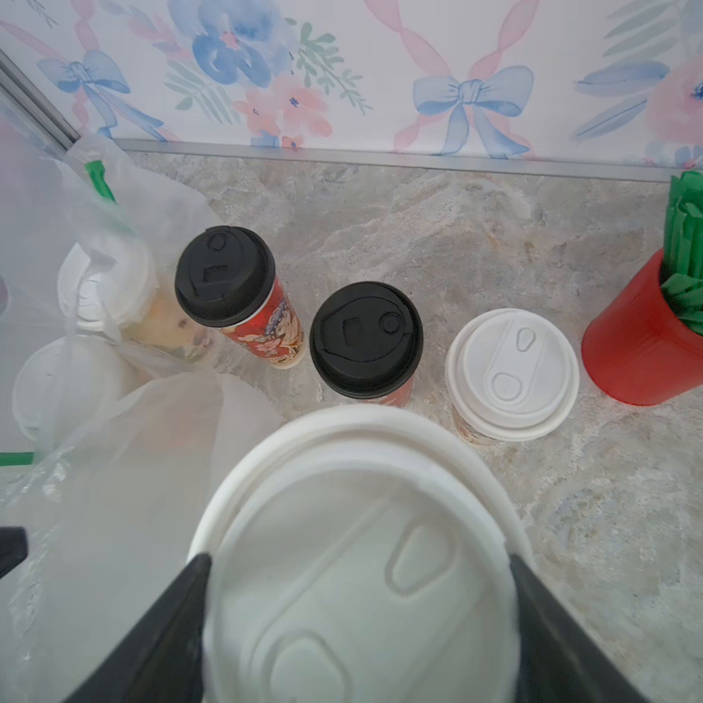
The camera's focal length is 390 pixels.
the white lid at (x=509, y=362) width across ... 89 mm.
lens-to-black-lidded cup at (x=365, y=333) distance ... 299 mm.
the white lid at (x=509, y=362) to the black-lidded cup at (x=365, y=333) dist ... 106 mm.
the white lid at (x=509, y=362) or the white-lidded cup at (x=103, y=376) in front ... The white lid.
